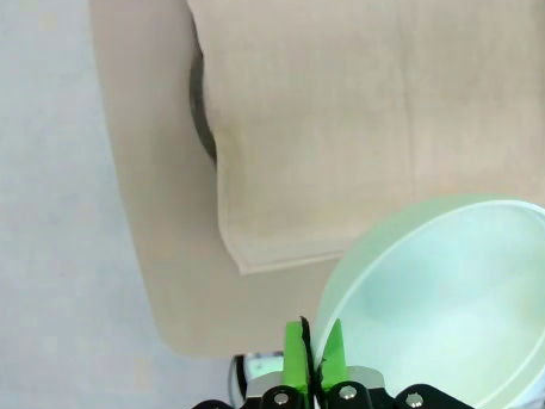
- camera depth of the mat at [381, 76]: 42.6 cm
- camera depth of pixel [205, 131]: 42.9 cm
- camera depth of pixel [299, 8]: 39.7 cm
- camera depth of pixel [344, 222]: 46.2 cm
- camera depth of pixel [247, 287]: 49.9 cm
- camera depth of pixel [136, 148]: 42.8 cm
